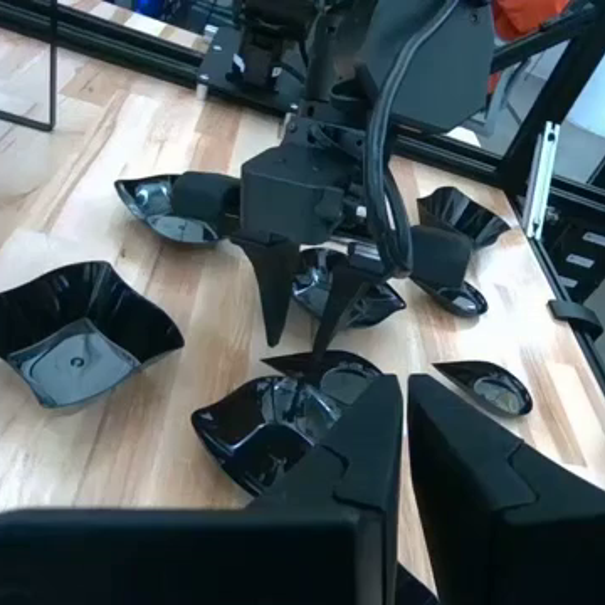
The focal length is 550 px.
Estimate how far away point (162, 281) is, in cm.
40.0
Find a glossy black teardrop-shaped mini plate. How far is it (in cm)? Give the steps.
Location: (74, 330)
Endpoints: (53, 270), (96, 394)
Span in pixels = sqrt((96 - 53)**2 + (394 - 270)**2) = 131 px
True span ~ 7.8 cm
Distance = focal length * true span / span in pixels = 550 * 7.8 / 131 = 32.7 cm
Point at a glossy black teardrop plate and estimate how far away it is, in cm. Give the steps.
Location: (451, 212)
Endpoints: (424, 198), (499, 236)
Span in pixels = sqrt((499 - 424)**2 + (236 - 198)**2) = 84 px
True span ~ 8.9 cm
Distance = focal length * true span / span in pixels = 550 * 8.9 / 84 = 58.3 cm
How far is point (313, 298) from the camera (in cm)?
42.8
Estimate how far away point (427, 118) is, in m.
0.244
